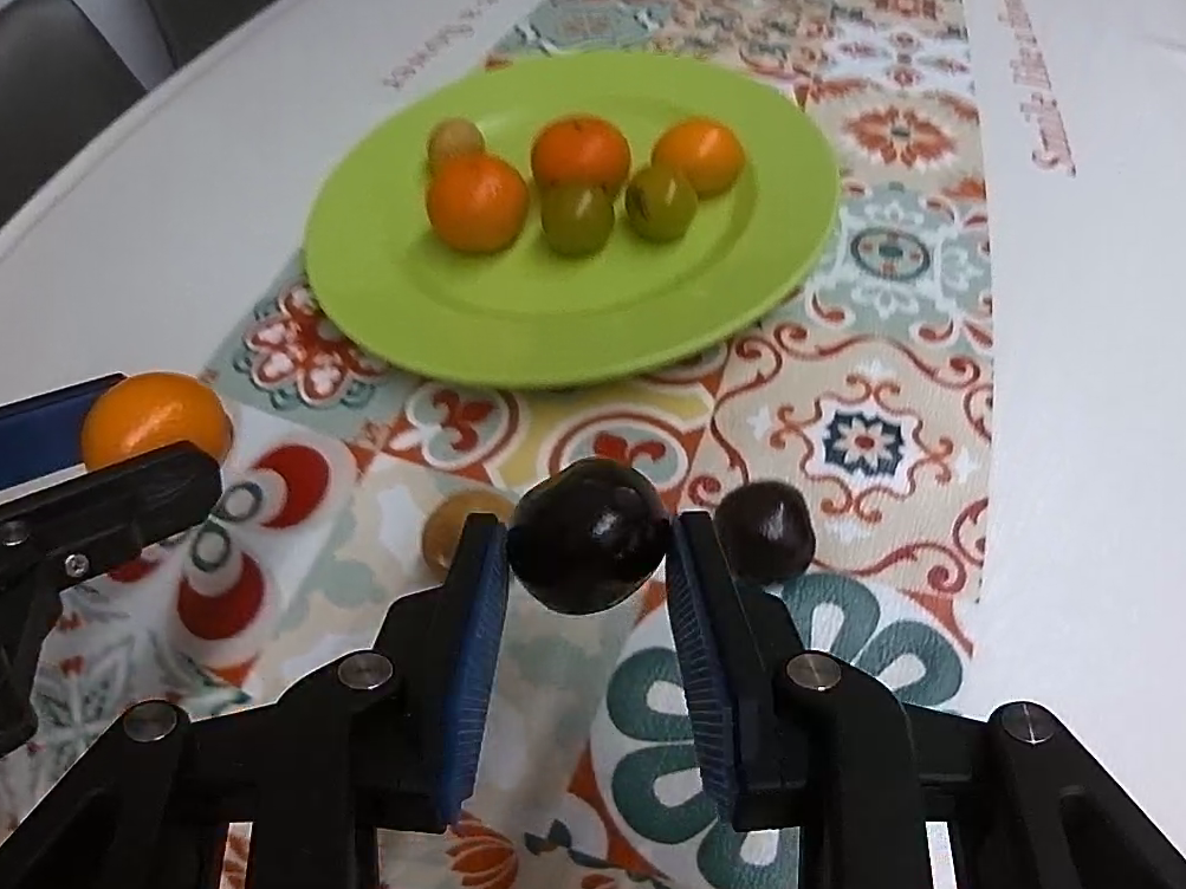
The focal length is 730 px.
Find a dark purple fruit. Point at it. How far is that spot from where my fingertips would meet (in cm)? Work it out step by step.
Where the fingertips would meet: at (593, 537), depth ≈ 12.9 cm
Dark purple fruit: at (585, 544), depth ≈ 11.5 cm
Ahead = object depth − fingertip depth = 11.5 − 12.9 = -1.4 cm
Right of the fingertips ≈ -0.1 cm
Down from the fingertips ≈ -0.3 cm
Distance = √(ahead² + right² + down²) = √((-1.4)² + (-0.1)² + (-0.3)²) = 1.4 cm
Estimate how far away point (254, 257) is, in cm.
32.0
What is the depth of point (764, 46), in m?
0.39
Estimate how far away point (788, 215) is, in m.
0.27
